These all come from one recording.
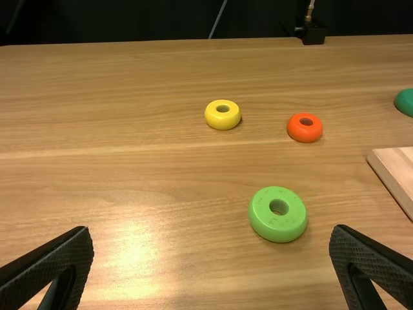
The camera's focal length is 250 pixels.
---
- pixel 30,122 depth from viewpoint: 0.347 metres
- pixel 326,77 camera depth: 0.439 metres
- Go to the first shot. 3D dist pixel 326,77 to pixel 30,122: 0.473 metres
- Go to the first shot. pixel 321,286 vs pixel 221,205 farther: Pixel 221,205
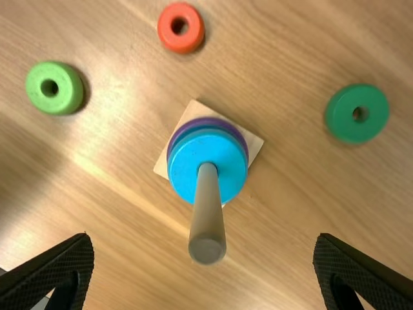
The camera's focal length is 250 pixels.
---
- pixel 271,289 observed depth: 0.306 metres
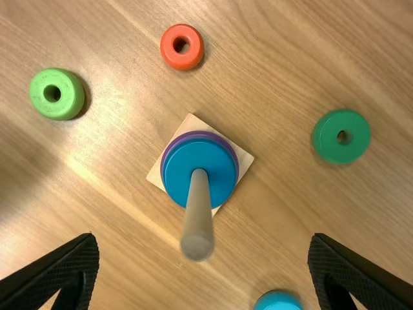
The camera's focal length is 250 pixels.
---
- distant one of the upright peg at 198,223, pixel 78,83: Pixel 78,83
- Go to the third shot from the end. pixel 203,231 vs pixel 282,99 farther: Pixel 282,99
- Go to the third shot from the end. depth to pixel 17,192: 0.260 metres
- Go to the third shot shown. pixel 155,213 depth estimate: 0.291 metres
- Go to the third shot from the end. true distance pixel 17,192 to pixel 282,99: 0.360 metres
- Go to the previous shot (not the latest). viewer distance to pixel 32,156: 0.277 metres
